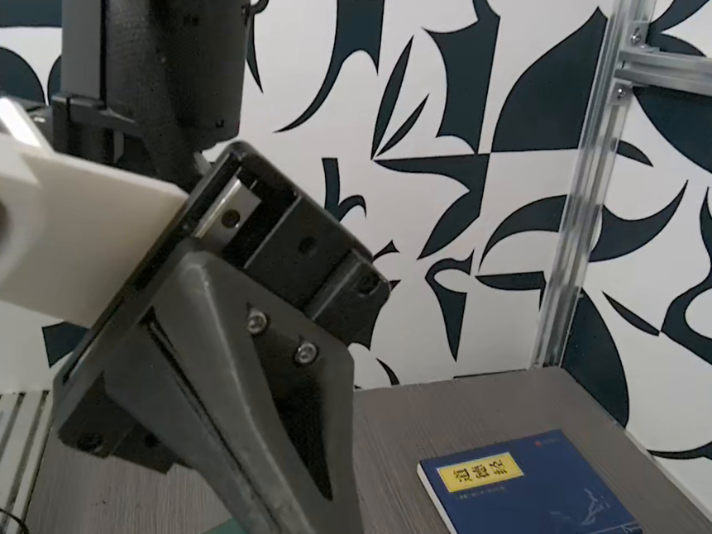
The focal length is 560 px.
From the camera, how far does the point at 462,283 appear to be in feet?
2.732

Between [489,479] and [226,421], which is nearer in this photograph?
[226,421]

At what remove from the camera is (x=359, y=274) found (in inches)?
7.03

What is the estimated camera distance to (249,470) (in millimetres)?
121

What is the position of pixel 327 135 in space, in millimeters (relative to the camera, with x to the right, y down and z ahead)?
(-41, -151, 688)

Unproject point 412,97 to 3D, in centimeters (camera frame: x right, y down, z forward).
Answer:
(6.3, -19.5, 69.8)

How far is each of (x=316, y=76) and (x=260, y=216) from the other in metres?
0.522

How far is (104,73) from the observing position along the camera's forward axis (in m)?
0.210

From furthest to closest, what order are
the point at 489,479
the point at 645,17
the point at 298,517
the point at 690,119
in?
1. the point at 645,17
2. the point at 690,119
3. the point at 489,479
4. the point at 298,517

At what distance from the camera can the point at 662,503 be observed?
642 mm

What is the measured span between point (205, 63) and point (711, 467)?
0.703 metres

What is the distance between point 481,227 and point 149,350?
2.299ft

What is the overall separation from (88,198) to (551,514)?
58.7 cm

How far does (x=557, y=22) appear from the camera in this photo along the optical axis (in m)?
0.713

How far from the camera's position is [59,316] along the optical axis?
0.519ft

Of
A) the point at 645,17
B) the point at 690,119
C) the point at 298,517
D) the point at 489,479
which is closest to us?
the point at 298,517

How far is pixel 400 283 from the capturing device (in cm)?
80.4

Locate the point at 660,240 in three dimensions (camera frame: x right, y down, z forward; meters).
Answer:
(0.359, -0.029, 0.718)

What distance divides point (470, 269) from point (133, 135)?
666 mm

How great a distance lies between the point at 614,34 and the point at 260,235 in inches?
27.64

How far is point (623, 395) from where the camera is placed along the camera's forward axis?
2.584 ft

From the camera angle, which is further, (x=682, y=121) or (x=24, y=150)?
(x=682, y=121)
